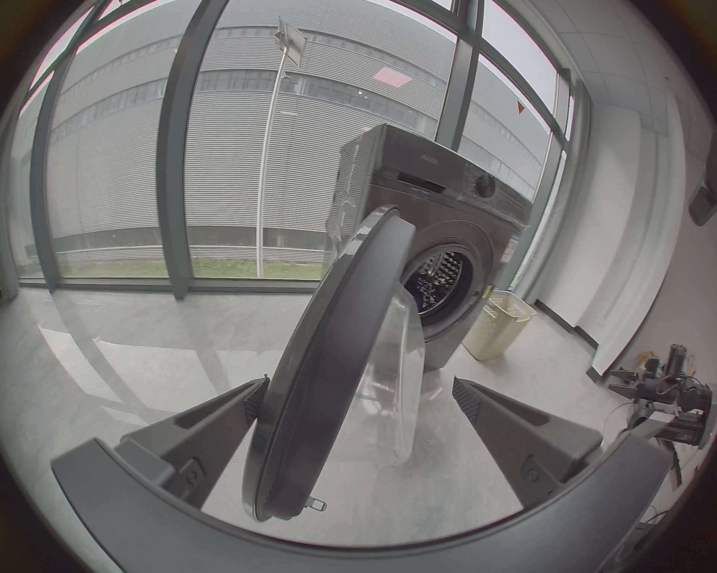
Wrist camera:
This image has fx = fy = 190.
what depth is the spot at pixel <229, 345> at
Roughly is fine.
Its depth is about 745 mm.
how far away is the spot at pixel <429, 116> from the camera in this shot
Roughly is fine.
It's 906 mm away.
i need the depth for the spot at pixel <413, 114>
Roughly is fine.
Roughly 881 mm.
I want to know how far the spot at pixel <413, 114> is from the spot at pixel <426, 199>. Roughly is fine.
They're about 975 mm apart.
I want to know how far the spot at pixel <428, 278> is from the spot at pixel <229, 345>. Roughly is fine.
Looks like 910 mm.
